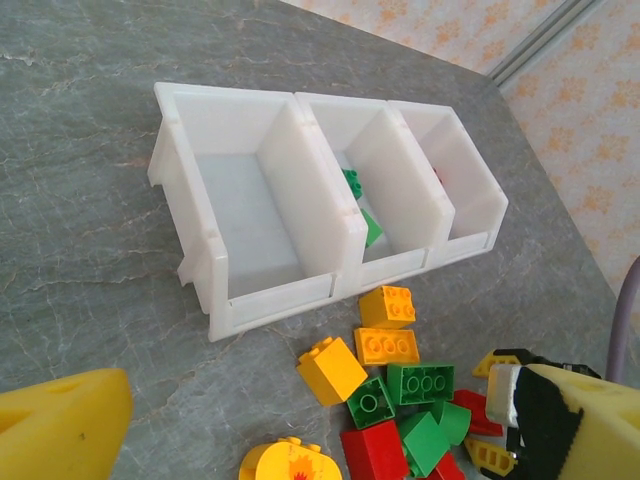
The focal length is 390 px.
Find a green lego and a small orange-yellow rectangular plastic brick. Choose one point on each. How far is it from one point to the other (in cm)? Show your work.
Green lego: at (370, 404), depth ≈ 30.9 cm
Small orange-yellow rectangular plastic brick: at (378, 345), depth ≈ 34.9 cm
Difference across the image ≈ 3.8 cm
Depth difference = 34.9 - 30.9 = 4.0 cm
Straight-line distance = √(difference across the image² + depth difference²) = √(3.8² + 4.0²) = 5.5 cm
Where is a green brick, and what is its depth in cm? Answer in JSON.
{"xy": [425, 445], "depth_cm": 30.4}
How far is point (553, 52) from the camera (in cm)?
78.9
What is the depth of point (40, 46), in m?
0.335
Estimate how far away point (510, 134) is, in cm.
74.9
